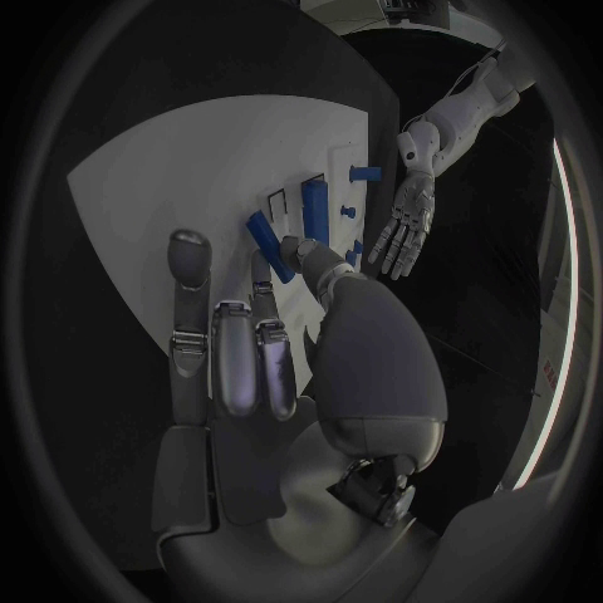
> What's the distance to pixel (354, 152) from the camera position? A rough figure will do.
Close to 220 mm.
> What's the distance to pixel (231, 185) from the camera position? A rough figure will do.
Close to 107 mm.
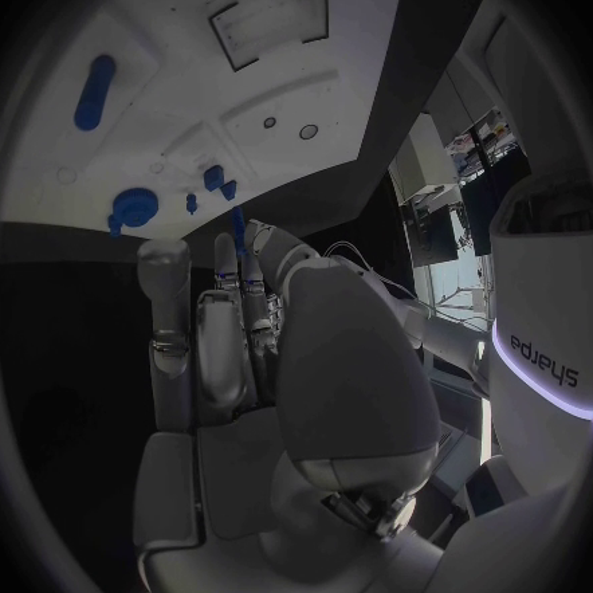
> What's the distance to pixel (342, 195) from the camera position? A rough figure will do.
Close to 405 mm.
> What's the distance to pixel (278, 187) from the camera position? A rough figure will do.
Close to 289 mm.
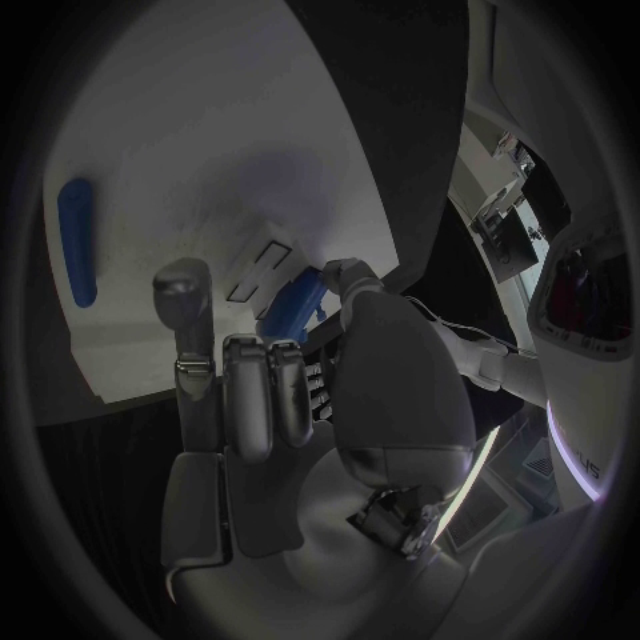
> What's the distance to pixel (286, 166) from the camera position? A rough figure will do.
Close to 75 mm.
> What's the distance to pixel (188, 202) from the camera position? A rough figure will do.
Close to 63 mm.
